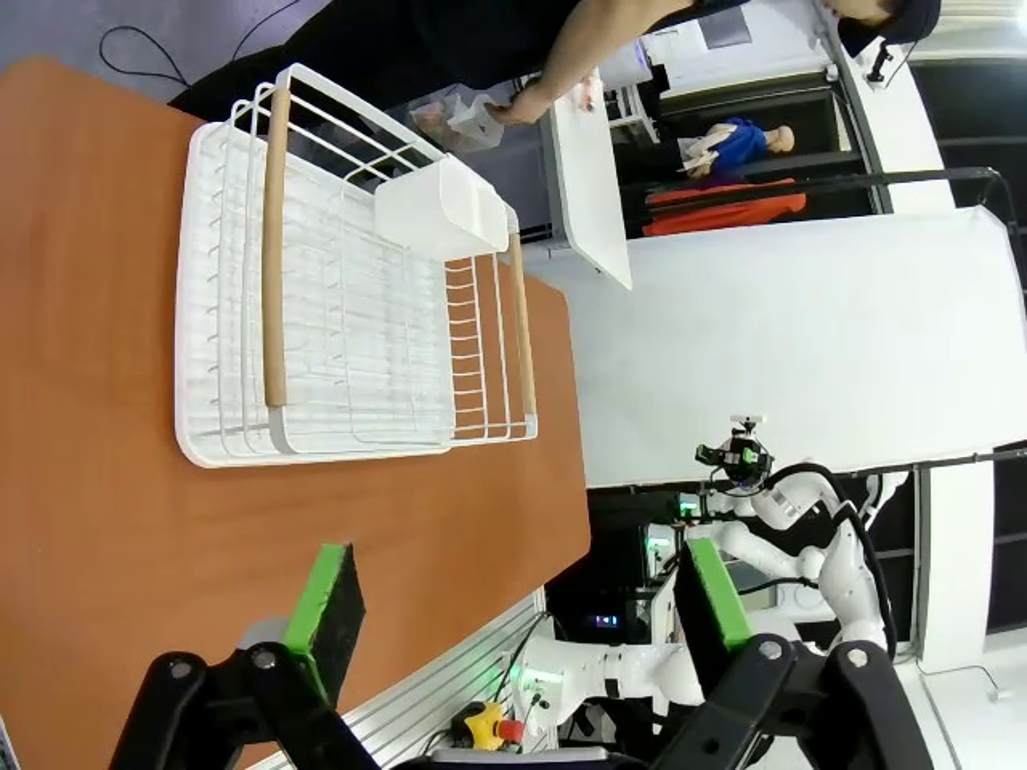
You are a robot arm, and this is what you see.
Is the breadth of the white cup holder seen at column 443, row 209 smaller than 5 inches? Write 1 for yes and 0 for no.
0
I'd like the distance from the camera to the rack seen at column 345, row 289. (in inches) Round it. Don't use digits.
twenty-five inches
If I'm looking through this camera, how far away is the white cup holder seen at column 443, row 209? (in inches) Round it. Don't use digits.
twenty-three inches
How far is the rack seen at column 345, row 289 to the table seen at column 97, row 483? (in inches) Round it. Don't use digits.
fourteen inches
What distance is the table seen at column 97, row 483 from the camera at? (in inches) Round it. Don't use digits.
thirteen inches
